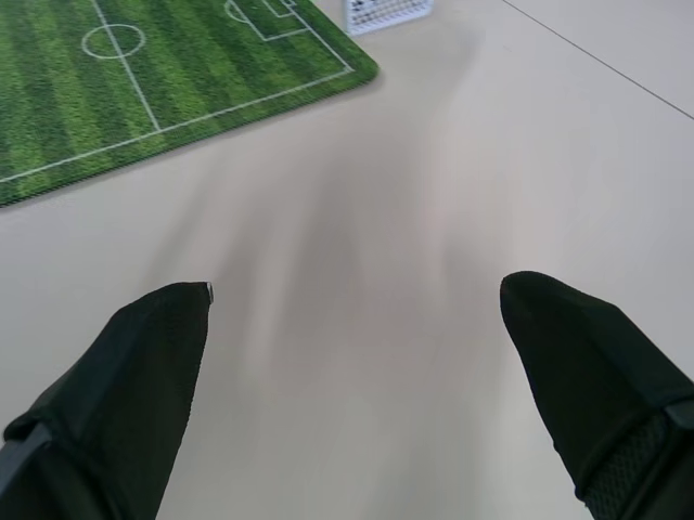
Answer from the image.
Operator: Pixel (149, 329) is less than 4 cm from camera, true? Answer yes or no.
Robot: no
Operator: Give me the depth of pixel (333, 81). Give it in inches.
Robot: Around 9.4 in.
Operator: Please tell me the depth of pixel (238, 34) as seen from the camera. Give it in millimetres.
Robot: Somewhere near 263 mm.
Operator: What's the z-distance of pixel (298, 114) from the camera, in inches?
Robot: 8.8 in or so.
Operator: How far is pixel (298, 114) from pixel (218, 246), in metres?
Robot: My estimate is 0.091 m.
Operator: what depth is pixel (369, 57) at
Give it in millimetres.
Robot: Roughly 256 mm from the viewpoint.
